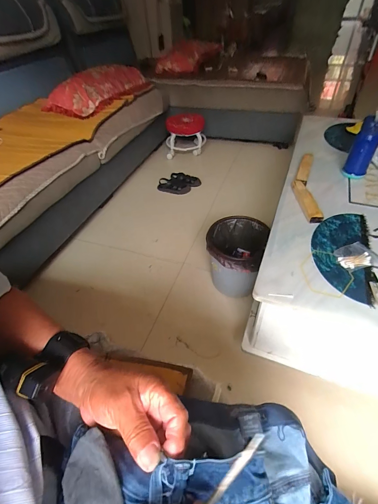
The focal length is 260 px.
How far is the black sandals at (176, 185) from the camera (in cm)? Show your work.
Edges: (159, 179), (200, 185)
Physical span ≈ 26.6 cm
Span in pixels = √((200 − 159)² + (185 − 179)²) = 41 px
Depth = focal length × physical span ÷ span in pixels = 260 × 26.6 ÷ 41 = 168.7 cm
